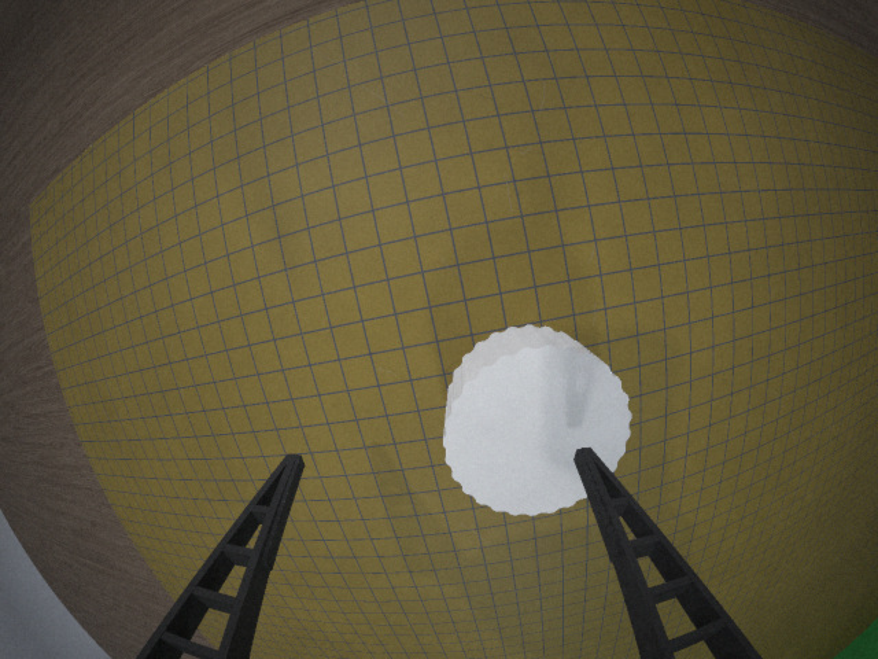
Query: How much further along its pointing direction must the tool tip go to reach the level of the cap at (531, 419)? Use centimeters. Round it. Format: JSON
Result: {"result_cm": 1}
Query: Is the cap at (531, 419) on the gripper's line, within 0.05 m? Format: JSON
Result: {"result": true}
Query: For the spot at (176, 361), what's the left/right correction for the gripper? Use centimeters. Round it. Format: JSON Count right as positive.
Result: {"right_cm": -11}
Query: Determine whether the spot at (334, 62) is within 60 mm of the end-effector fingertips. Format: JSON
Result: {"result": false}
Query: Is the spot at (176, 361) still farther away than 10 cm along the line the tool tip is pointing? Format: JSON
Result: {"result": false}
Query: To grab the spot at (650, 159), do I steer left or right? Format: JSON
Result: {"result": "right"}
